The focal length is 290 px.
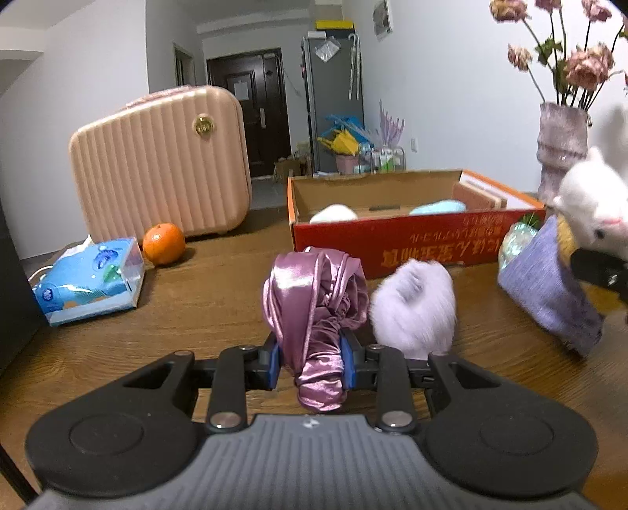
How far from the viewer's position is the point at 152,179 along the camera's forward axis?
1.277 feet

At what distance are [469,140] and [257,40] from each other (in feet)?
13.25

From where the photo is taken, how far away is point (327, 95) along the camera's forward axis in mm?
2593

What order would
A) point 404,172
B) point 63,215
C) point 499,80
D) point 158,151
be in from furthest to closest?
1. point 63,215
2. point 499,80
3. point 404,172
4. point 158,151

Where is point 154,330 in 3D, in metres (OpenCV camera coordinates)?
(-0.158, 0.067, 0.258)

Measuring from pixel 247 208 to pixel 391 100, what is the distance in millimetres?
1990

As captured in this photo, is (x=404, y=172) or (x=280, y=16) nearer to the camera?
(x=404, y=172)

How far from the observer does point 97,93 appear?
183.7 centimetres

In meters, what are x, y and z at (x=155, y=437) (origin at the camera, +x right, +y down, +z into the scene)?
(-0.033, 0.037, 0.048)

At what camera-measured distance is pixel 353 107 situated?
2676 mm

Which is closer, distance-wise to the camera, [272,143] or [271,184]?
[271,184]

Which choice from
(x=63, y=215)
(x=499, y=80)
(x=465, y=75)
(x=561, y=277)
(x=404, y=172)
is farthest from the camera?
(x=63, y=215)

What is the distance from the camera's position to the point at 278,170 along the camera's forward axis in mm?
4040

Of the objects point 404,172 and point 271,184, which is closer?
point 404,172

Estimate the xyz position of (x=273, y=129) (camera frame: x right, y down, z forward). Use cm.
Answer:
(-62.3, -210.4, 429.1)

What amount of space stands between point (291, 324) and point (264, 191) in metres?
3.84

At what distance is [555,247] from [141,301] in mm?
435

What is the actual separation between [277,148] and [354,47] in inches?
92.33

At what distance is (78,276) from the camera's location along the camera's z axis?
261 millimetres

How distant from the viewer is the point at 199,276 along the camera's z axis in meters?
0.35

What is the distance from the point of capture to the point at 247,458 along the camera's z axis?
4.7 centimetres

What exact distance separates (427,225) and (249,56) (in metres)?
4.75

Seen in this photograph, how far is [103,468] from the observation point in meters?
0.03
